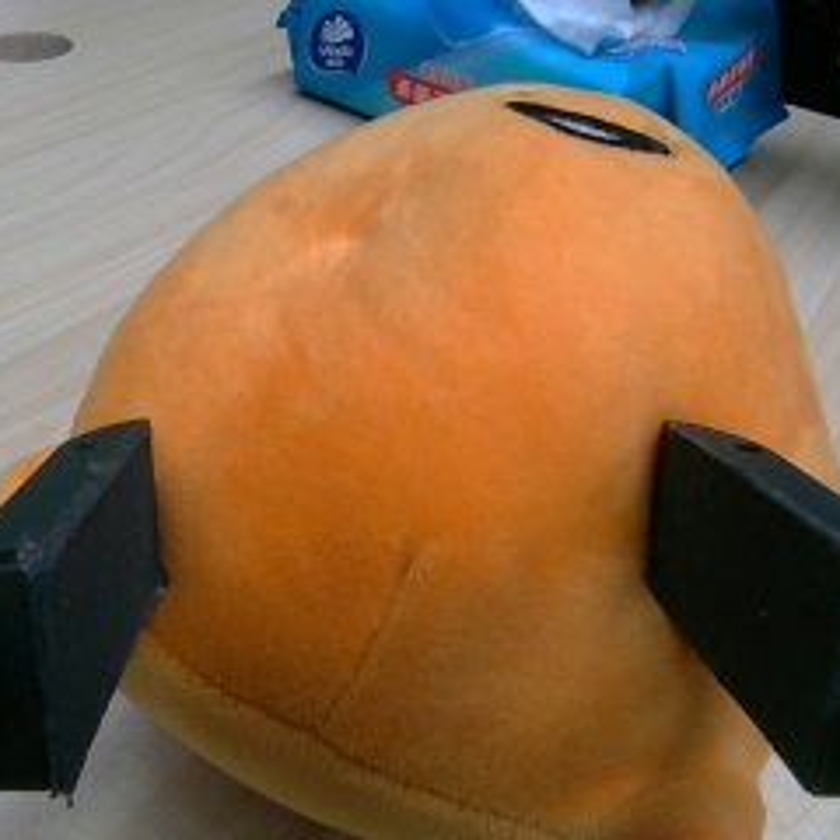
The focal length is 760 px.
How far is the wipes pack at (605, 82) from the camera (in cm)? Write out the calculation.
Physical size ≈ 21.6 cm
Opposite edges: (295, 82), (775, 82)
Size in the image = 775 - 295 = 480 px
Depth = focal length · physical size / size in the image = 760 · 21.6 / 480 = 34.2 cm
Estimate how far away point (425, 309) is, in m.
0.089
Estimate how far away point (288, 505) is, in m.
0.089
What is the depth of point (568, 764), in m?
0.088
